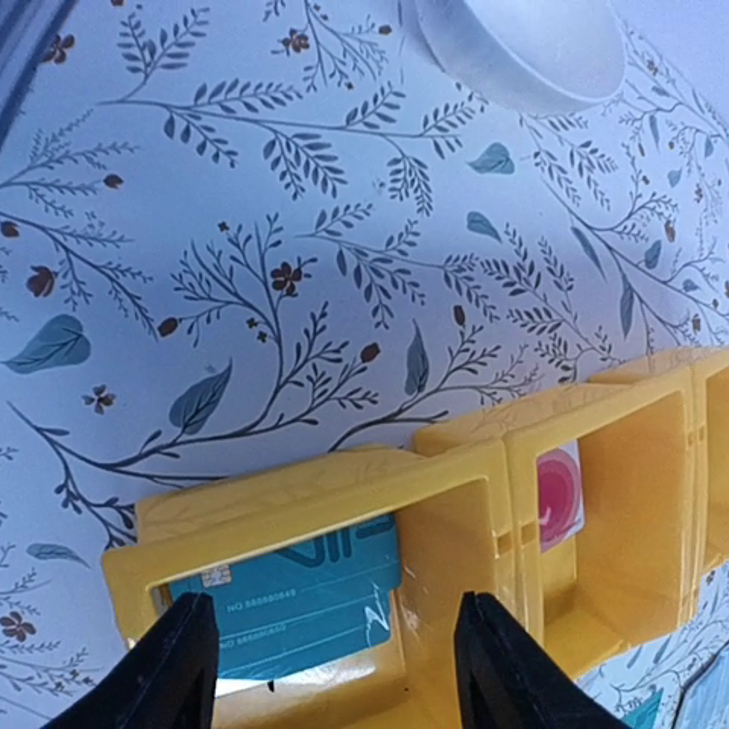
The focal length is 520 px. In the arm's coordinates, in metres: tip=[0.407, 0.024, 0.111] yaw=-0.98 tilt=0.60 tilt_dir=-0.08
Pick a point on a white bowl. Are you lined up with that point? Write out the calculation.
White bowl: at (541, 56)
Spot straight below the gripper: (246, 515)
Offset right in the picture: about 0.151 m
Offset up in the picture: about 0.212 m
Picture right, in the arm's axes = (cos(yaw), sin(yaw)) = (cos(-0.98), sin(-0.98)) = (0.557, -0.830)
Picture up, in the arm's axes = (-sin(yaw), cos(yaw)) = (0.830, 0.557)
Move = offset right * picture right + offset up * picture up = 0.151 * (0.557, -0.830) + 0.212 * (0.830, 0.557) = (0.260, -0.007) m
Goal = tip + move = (0.407, 0.024) + (0.260, -0.007) = (0.667, 0.017) m
Length of the move = sqrt(0.260^2 + (-0.007)^2) = 0.260 m
Lined up (within 0.02 m)? 0.260 >= 0.02, so no
